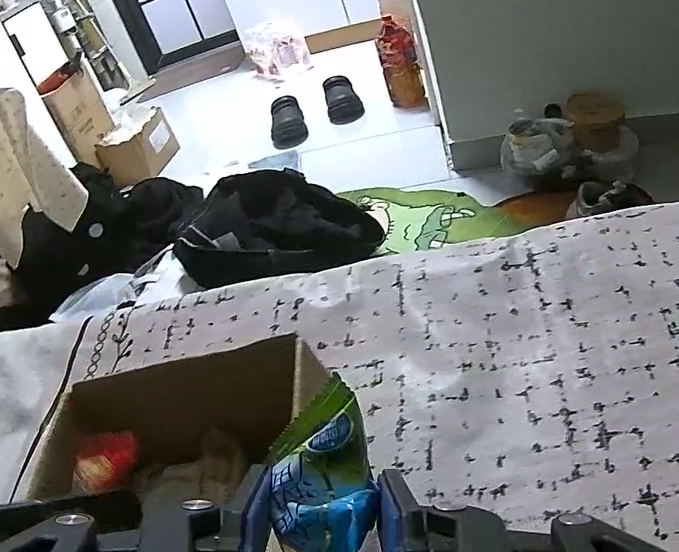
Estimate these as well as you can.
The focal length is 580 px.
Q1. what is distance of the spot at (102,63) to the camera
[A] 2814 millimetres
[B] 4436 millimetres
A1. A

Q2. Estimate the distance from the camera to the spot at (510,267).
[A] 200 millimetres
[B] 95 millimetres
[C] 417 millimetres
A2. C

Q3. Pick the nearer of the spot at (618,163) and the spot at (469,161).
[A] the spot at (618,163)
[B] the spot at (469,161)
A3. A

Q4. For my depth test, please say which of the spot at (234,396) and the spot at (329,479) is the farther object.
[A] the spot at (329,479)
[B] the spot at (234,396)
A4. B

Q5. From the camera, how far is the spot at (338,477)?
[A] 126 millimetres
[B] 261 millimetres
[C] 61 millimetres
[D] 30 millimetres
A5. A

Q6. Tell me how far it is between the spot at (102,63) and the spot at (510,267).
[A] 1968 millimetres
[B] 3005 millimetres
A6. B

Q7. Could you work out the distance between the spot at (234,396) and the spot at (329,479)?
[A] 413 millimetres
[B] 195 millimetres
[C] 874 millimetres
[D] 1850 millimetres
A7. B

